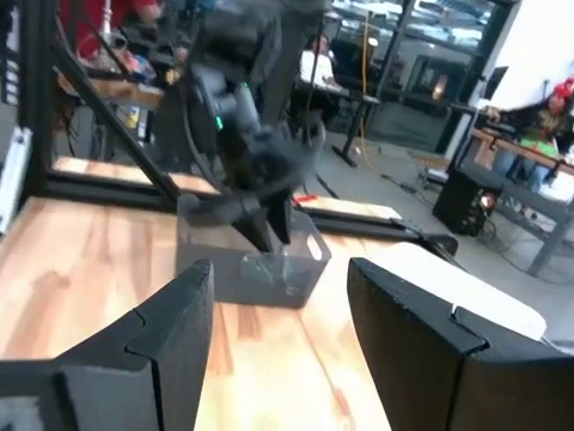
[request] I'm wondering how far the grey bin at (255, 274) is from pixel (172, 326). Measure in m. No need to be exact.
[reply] 0.4 meters
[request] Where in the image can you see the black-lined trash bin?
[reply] I don't see any black-lined trash bin in this image.
